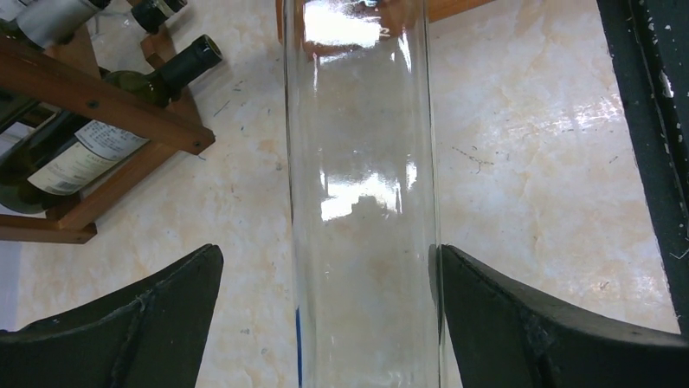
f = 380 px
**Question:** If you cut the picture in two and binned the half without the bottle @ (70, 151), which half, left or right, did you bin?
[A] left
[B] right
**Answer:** B

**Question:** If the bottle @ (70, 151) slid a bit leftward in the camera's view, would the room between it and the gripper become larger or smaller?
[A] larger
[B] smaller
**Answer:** A

